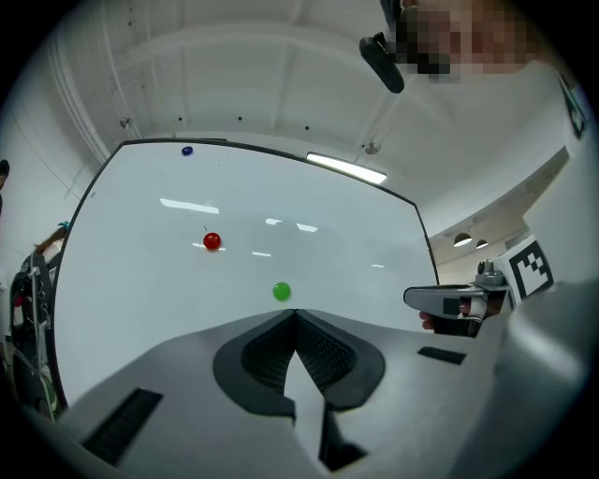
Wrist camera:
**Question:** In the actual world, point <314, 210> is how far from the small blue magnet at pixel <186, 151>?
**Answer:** 35.6 cm.

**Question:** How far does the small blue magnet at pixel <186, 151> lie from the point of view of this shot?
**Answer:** 26.3 cm.

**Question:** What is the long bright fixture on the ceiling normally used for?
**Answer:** Lighting the room

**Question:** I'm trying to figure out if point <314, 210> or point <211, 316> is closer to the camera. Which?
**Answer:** Point <211, 316>.

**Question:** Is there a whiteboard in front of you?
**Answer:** Yes, there is.

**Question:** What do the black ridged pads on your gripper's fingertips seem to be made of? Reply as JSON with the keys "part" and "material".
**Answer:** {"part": "fingertip pads", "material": "rubber"}

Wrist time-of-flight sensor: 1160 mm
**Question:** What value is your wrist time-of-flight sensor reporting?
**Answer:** My wrist time-of-flight sensor is reporting 1160 mm.

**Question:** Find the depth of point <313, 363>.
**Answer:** 7.4 cm.

